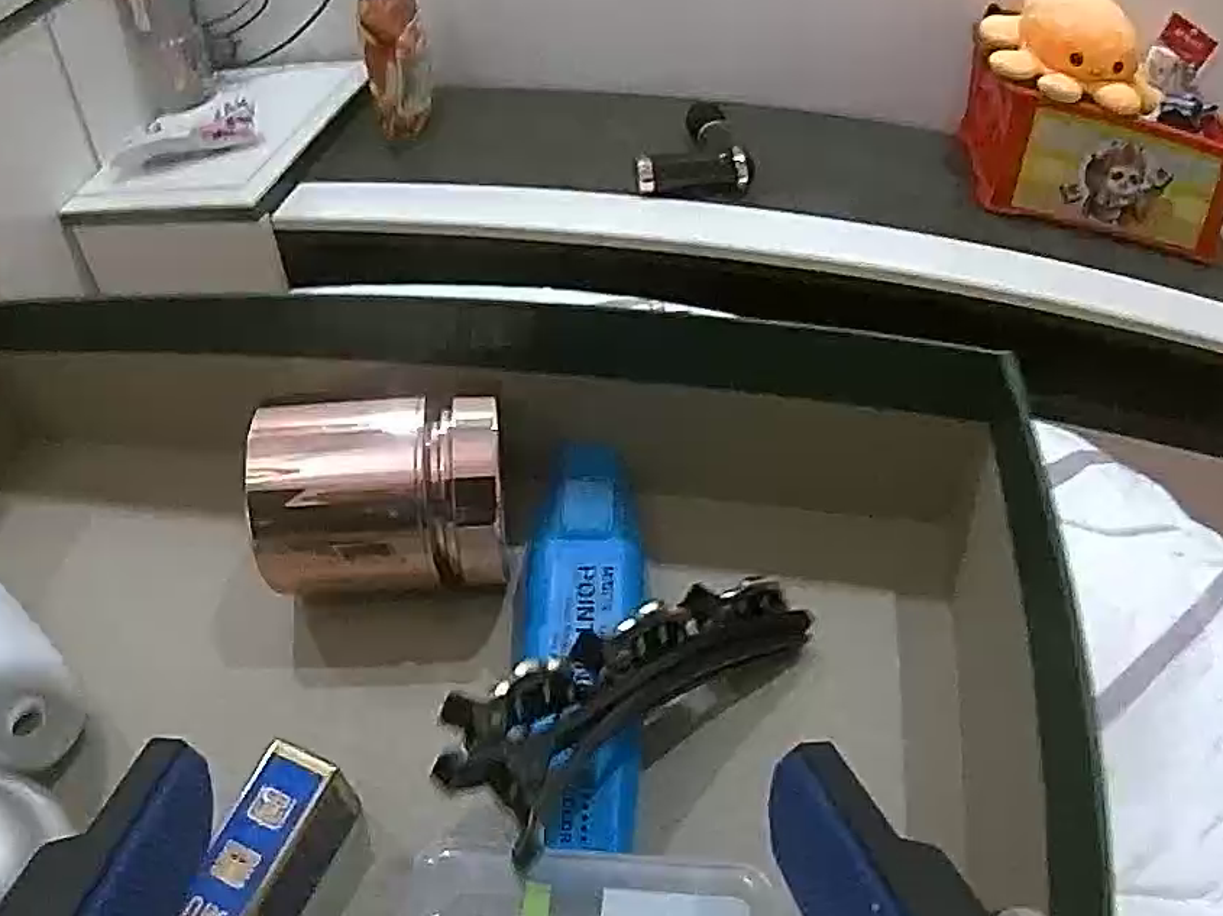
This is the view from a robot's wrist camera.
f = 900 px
distance from the rose-gold cylinder at (361, 495) to the box at (1141, 183) is roughly 1011 mm
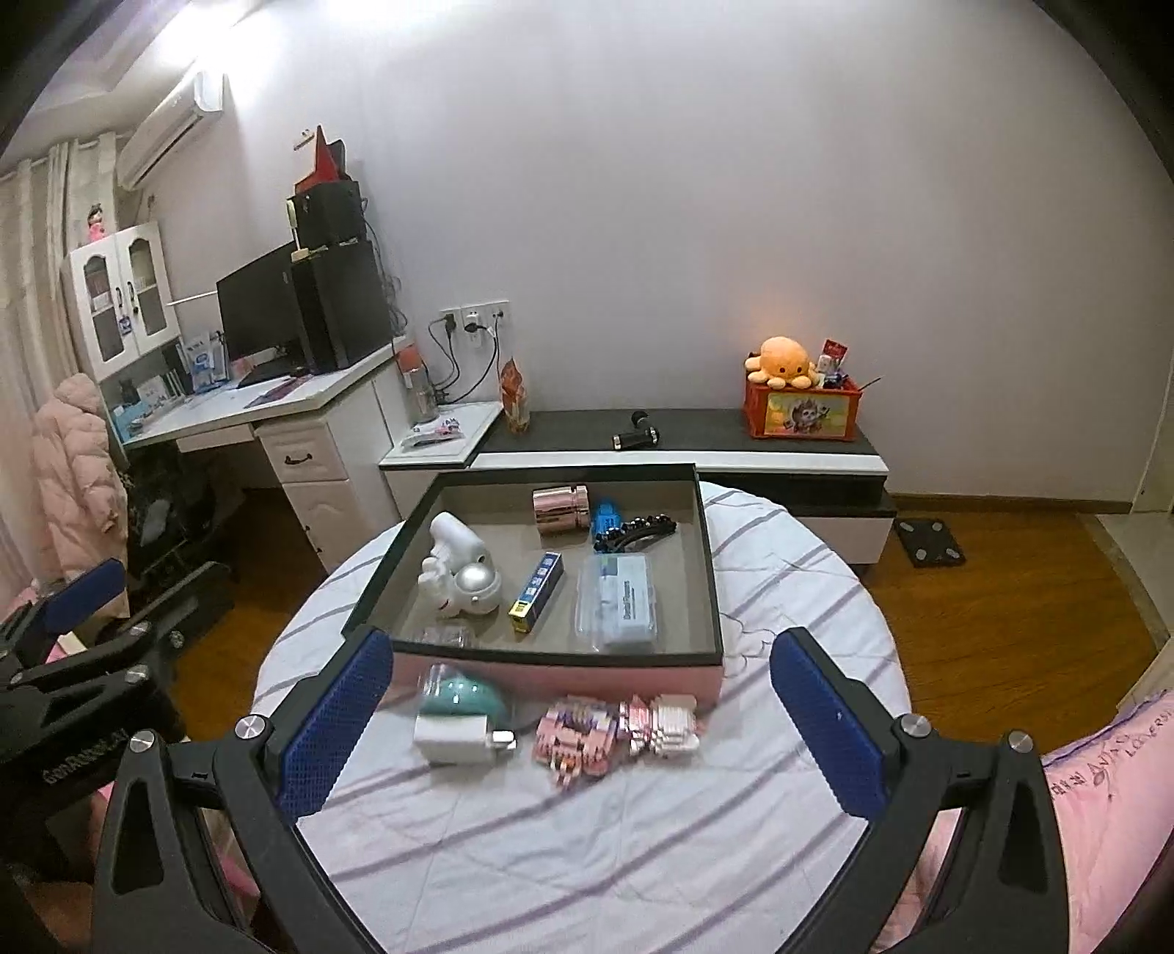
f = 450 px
distance from the black hair clip at (662, 525) to the rose-gold cylinder at (560, 508) is roughly 100 mm
